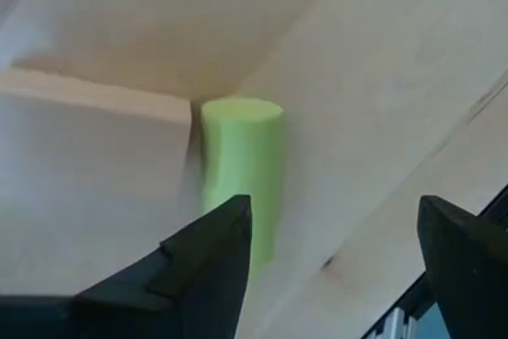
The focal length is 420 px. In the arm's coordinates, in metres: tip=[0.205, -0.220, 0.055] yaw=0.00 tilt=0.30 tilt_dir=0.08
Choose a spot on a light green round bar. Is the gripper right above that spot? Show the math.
Light green round bar: pixel (242, 120)
Where the gripper would land: (290, 150)
Error right in the picture ≈ -0.018 m
Error up in the picture ≈ 0.015 m
Picture right, in the arm's axes = (cos(yaw), sin(yaw)) = (cos(0.00), sin(0.00)) = (1.000, 0.000)
Picture up, in the arm's axes = (-sin(yaw), cos(yaw)) = (0.000, 1.000)
Move = error right × picture right + error up × picture up = -0.018 × (1.000, 0.000) + 0.015 × (0.000, 1.000) = (-0.018, 0.015) m
New position = tip + move = (0.205, -0.220) + (-0.018, 0.015) = (0.187, -0.205) m
Distance to move = √((-0.018)² + 0.015²) = 0.023 m
Lined up (within 0.02 m)? 0.023 ≥ 0.02, so no
